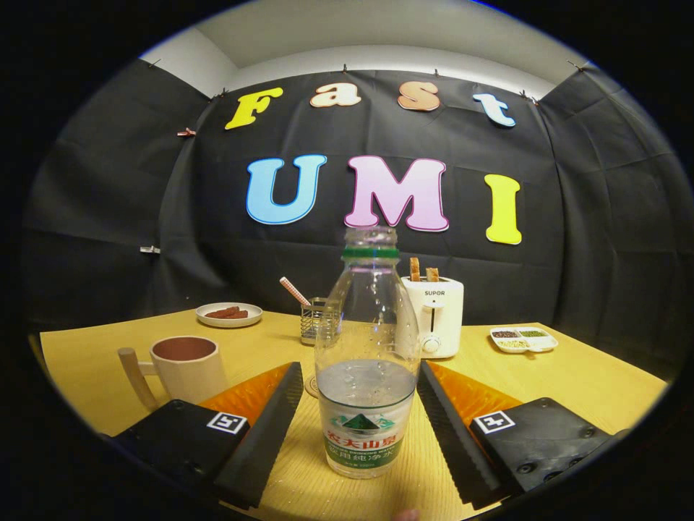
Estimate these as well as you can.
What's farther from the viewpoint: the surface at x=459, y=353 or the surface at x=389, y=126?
The surface at x=389, y=126.
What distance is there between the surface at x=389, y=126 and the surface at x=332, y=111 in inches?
9.9in.
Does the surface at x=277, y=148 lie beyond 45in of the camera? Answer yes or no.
No.
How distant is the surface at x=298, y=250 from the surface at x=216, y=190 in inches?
19.3in.
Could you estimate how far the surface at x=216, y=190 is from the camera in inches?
32.9in.
